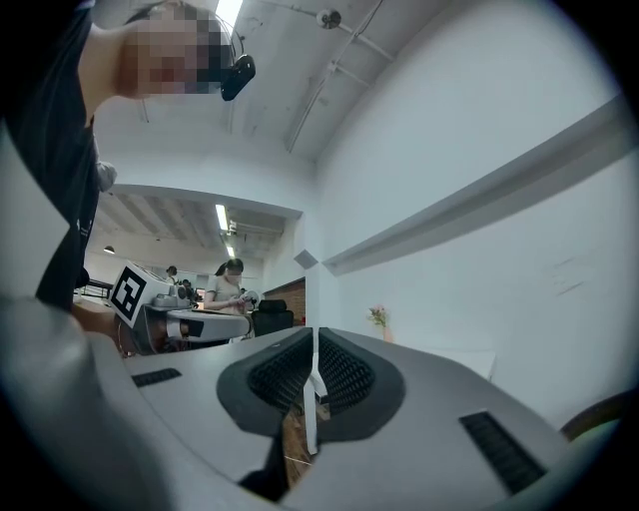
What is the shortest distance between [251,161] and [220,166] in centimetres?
41.4

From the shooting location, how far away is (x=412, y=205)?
73.6 centimetres

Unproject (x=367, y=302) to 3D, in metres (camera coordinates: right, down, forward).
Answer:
(0.415, 0.431, 1.167)

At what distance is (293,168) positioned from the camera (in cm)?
203.2

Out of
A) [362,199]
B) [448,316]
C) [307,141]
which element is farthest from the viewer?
[307,141]

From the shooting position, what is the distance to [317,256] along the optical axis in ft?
5.440

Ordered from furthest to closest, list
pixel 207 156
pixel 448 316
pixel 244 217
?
pixel 244 217, pixel 207 156, pixel 448 316

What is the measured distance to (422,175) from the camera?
2.227ft

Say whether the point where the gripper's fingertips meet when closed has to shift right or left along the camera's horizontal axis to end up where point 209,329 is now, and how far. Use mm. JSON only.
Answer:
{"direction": "left", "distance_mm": 102}

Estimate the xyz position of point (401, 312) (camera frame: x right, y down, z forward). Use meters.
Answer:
(0.553, 0.408, 0.871)

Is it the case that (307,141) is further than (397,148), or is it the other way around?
(307,141)

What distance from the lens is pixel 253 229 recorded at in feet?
12.415

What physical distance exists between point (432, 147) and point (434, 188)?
0.255 metres

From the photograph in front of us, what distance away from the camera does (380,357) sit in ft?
0.202

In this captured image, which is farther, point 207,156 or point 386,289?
point 207,156

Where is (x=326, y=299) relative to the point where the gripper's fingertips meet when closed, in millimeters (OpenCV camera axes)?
(107, 465, 1428)

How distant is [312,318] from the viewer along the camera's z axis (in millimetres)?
1623

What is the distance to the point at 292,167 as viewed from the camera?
2.031 metres

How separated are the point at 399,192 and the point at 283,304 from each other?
1792 mm

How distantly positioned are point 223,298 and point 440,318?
1.757 metres

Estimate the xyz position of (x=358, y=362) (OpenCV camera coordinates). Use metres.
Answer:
(0.021, 0.056, 0.063)

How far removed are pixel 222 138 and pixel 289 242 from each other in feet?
7.410

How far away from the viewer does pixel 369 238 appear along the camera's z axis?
1.031m

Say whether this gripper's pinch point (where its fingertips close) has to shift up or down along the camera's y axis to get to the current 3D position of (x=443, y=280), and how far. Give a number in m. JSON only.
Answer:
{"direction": "down", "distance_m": 0.111}

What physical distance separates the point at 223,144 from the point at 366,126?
1.871 m

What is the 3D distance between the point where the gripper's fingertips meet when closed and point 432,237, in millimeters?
949
